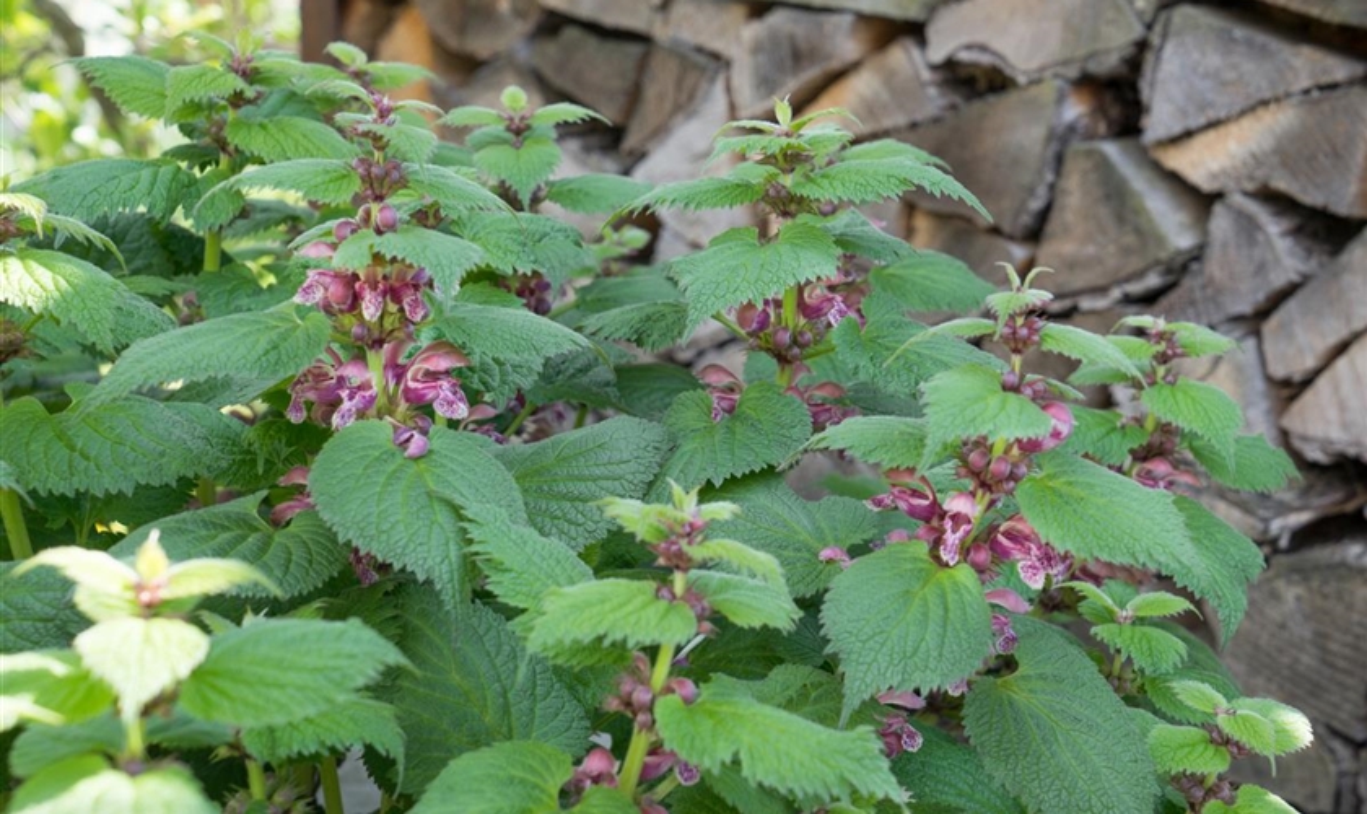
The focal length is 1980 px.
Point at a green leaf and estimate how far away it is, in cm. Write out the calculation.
Position in the image: (772, 744)
Edges: (655, 708), (895, 783)
Span in pixels = sqrt((895 - 655)^2 + (783 - 708)^2) = 251 px
Real span ≈ 8.3 cm
Distance = focal length * real span / span in pixels = 1980 * 8.3 / 251 = 65.5 cm
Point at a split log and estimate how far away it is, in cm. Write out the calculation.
Position in the image: (1249, 259)
Edges: (1169, 316), (1315, 214)
Span in pixels = sqrt((1315 - 1169)^2 + (316 - 214)^2) = 178 px
Real span ≈ 11.6 cm
Distance = focal length * real span / span in pixels = 1980 * 11.6 / 178 = 129.0 cm
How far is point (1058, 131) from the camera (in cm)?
136.9
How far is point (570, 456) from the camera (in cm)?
78.0
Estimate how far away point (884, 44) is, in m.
1.50
